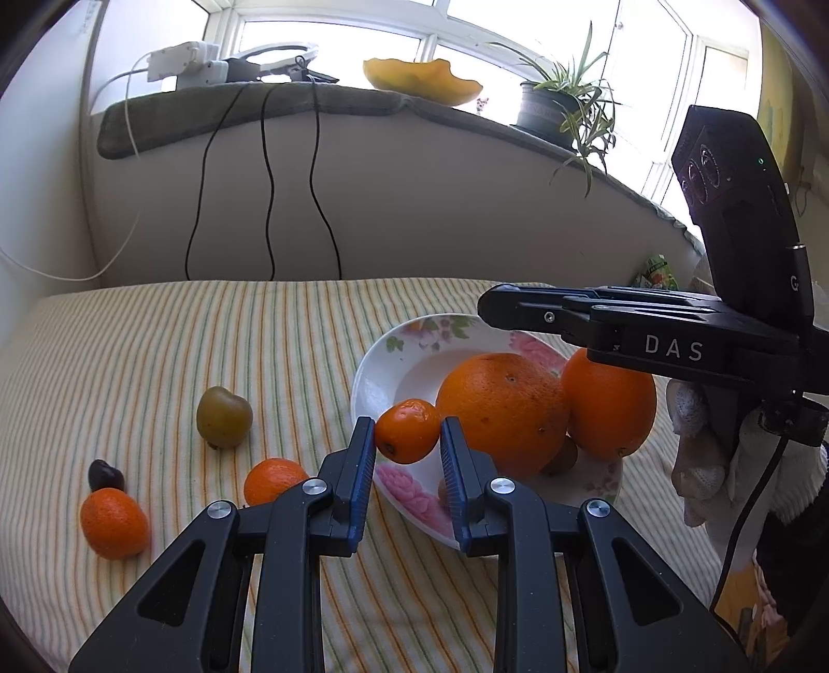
I'm curious how wide the small mandarin is. In inches, please. -> 1.0 inches
Of the yellow dish and the white floral plate, which is a longer way from the camera? -> the yellow dish
Tell me: the striped cloth or the green-brown plum, which is nearer the camera? -> the green-brown plum
